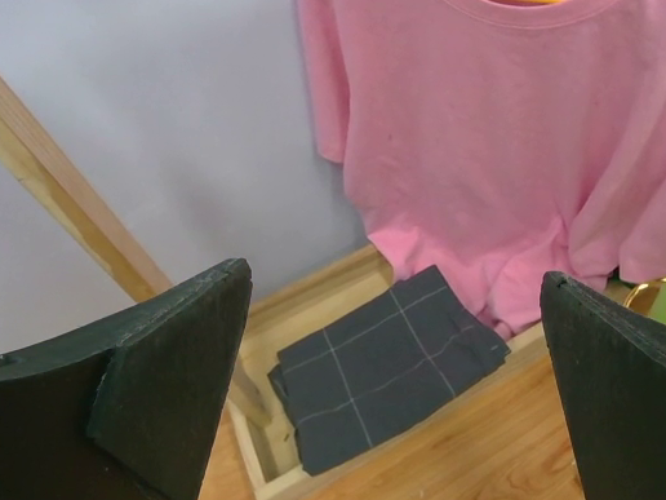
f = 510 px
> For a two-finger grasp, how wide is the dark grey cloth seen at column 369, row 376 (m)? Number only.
0.233
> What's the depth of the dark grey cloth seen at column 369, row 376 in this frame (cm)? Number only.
57.5
